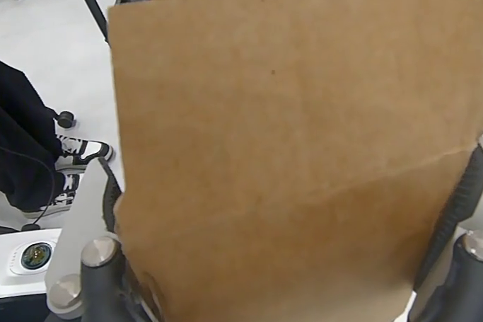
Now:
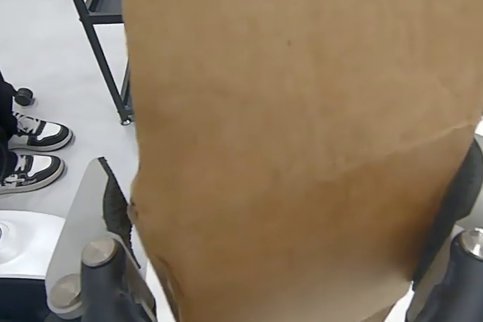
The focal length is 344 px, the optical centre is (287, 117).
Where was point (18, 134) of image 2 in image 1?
[64, 155]
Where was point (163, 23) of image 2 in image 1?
moved
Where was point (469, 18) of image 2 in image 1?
moved
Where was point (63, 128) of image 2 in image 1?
[103, 145]
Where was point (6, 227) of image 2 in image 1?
[55, 244]
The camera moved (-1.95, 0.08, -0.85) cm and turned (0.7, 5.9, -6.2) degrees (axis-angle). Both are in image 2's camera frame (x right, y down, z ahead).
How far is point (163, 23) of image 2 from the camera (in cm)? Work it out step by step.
Same point in image 1: it moved, so can't triangulate
Depth by eye: about 6.0 cm
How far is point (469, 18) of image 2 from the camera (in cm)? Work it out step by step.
Same point in image 1: it moved, so can't triangulate
Depth by eye: about 7.8 cm
